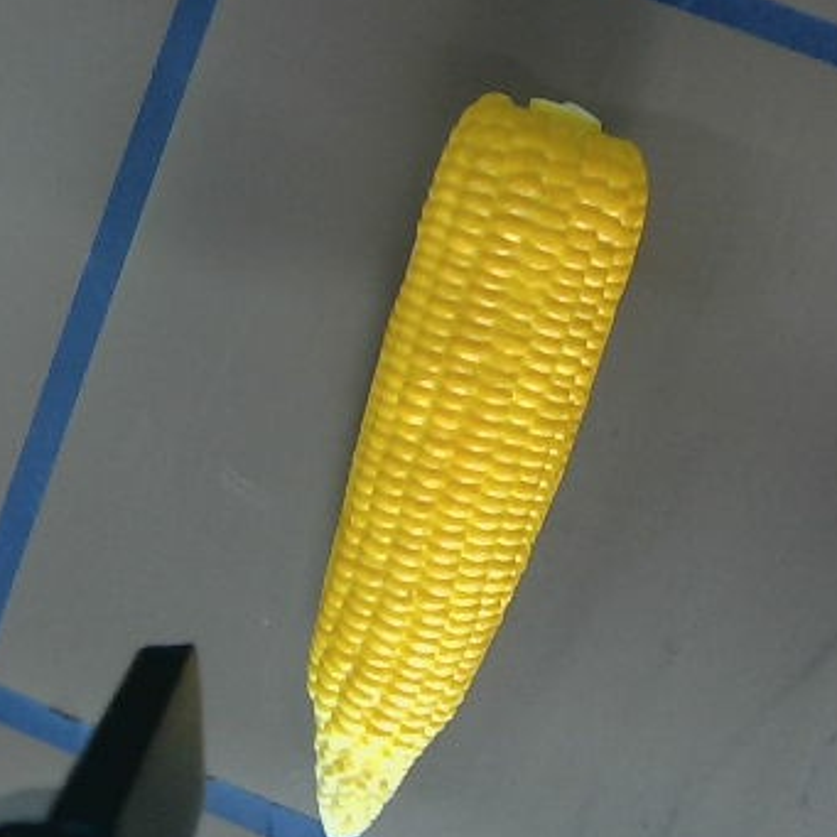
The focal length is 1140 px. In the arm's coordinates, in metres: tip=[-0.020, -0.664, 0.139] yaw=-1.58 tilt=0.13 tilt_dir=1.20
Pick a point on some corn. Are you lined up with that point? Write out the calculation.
Corn: pixel (526, 244)
Where the gripper would land: (554, 488)
Error right in the picture ≈ -0.006 m
Error up in the picture ≈ 0.055 m
Picture right, in the arm's axes = (cos(yaw), sin(yaw)) = (cos(-1.58), sin(-1.58)) = (-0.009, -1.000)
Picture up, in the arm's axes = (-sin(yaw), cos(yaw)) = (1.000, -0.009)
Move = error right × picture right + error up × picture up = -0.006 × (-0.009, -1.000) + 0.055 × (1.000, -0.009) = (0.055, 0.006) m
New position = tip + move = (-0.020, -0.664) + (0.055, 0.006) = (0.035, -0.658) m
Distance to move = √(0.055² + 0.006²) = 0.055 m
Lined up (within 0.02 m)? 0.055 ≥ 0.02, so no
